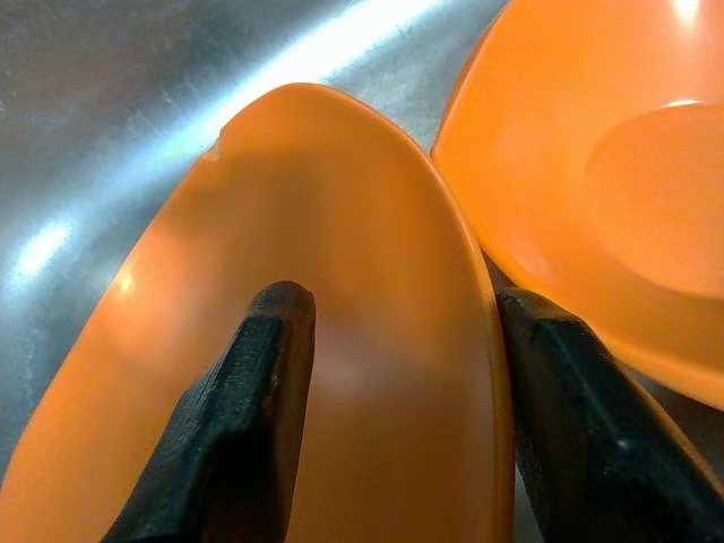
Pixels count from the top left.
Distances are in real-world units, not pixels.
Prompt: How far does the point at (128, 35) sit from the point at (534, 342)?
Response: The real-world distance between the point at (534, 342) and the point at (128, 35) is approximately 22.0 cm.

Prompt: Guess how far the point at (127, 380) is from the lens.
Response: The distance between the camera and the point at (127, 380) comes out to 20.5 cm.

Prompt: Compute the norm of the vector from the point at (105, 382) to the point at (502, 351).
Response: The point at (105, 382) and the point at (502, 351) are 19.5 cm apart.

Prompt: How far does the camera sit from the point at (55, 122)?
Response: Relative to the camera, the point at (55, 122) sits at a depth of 21.1 cm.

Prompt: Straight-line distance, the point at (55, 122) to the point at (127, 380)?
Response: The distance separating the point at (55, 122) and the point at (127, 380) is roughly 12.6 cm.

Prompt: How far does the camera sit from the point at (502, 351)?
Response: Relative to the camera, the point at (502, 351) sits at a depth of 8.5 cm.

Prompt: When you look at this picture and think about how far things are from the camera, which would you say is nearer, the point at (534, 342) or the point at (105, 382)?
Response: Of the point at (105, 382) and the point at (534, 342), the one nearer the lens is the point at (534, 342).

